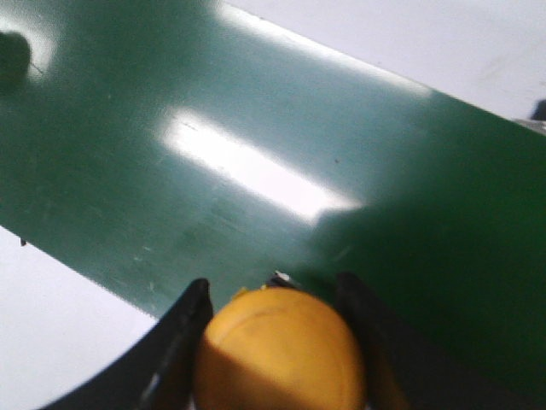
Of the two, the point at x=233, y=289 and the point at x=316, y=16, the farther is the point at x=316, y=16.
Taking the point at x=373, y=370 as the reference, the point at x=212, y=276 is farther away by 10.4 cm.
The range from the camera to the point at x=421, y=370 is 7.1 cm.
